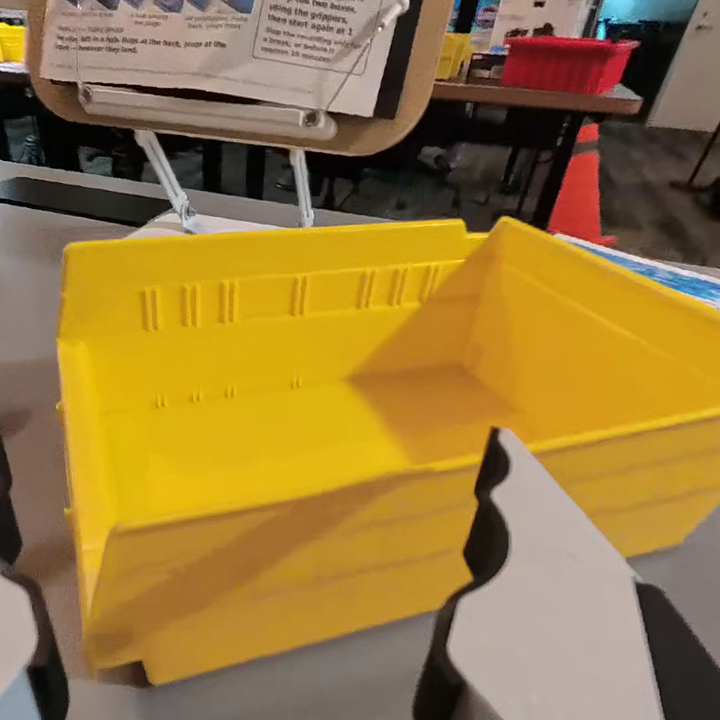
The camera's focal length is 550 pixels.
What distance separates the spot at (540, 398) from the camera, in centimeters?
37.8 centimeters.

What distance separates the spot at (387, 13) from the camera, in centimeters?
43.2 centimeters.

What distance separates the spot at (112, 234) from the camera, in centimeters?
59.4 centimeters.

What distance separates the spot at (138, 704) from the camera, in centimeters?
17.1 centimeters.

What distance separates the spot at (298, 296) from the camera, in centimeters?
34.9 centimeters.

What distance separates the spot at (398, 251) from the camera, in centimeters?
37.2 centimeters.

